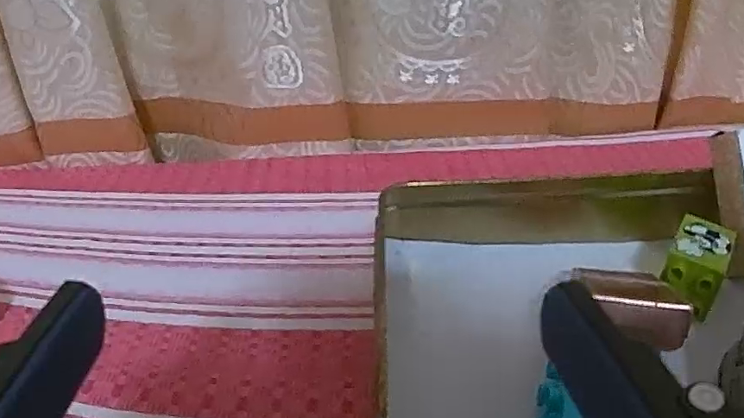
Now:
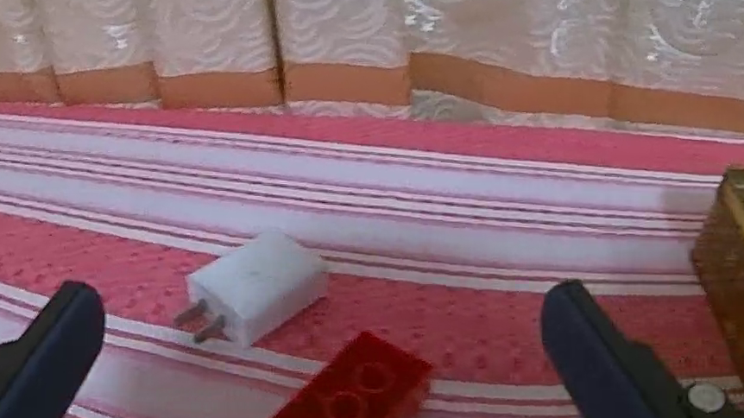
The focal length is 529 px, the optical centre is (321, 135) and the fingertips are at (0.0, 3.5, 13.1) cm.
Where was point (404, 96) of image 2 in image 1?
[138, 141]
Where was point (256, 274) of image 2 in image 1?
out of view
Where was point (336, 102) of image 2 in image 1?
[82, 153]
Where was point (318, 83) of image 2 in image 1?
[61, 138]
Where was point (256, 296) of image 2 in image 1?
out of view
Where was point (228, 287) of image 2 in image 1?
out of view
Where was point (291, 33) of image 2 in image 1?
[29, 96]
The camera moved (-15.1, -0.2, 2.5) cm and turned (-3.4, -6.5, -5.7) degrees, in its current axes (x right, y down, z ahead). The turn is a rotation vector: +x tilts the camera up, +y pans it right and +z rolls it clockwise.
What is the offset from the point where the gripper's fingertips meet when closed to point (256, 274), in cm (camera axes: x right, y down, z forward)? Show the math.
Match in image 1: out of view, so can't triangulate
Depth ≈ 20.6 cm
Right of the camera ≈ -2.6 cm
Down from the camera ≈ 5.6 cm
Offset = (right, down, depth) - fingertips = (-2.6, 5.6, 20.6) - (0.0, 3.5, 13.1) = (-2.6, 2.1, 7.5) cm
Between the fingers? no
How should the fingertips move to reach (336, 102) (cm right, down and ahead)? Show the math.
Match in image 1: (82, 153)
Lens distortion: too large to triangulate
Depth ≈ 37.2 cm
Right of the camera = (x - centre x) × depth / focal length = (336 - 321) × 37.2 / 529 = 1.1 cm
Down from the camera = (y - centre y) × depth / focal length = (102 - 135) × 37.2 / 529 = -2.3 cm
Offset = (right, down, depth) - fingertips = (1.1, -2.3, 37.2) - (0.0, 3.5, 13.1) = (1.1, -5.8, 24.1) cm
Between the fingers? no
